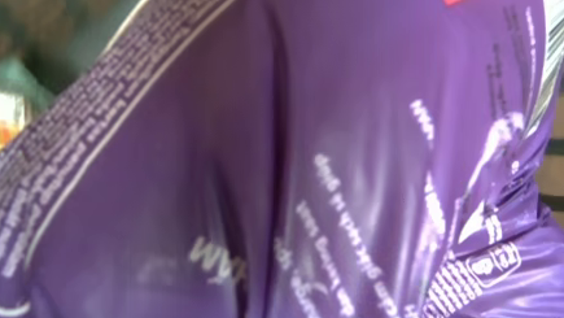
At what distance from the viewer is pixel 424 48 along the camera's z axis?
0.238 ft

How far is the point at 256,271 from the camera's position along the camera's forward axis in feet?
0.216

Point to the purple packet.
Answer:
(285,170)

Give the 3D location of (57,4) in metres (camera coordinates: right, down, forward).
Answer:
(-0.129, -0.089, 0.236)

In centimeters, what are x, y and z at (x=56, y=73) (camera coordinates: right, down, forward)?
(-15.0, -5.7, 27.4)

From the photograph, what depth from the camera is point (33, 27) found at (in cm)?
23.7

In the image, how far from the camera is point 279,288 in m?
0.065

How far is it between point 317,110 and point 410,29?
0.023m

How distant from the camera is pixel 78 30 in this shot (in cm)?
27.3

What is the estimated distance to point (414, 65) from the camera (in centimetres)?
7.2

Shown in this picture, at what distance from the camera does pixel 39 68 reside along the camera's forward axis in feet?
0.882

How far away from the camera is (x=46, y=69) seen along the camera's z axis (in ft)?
0.888
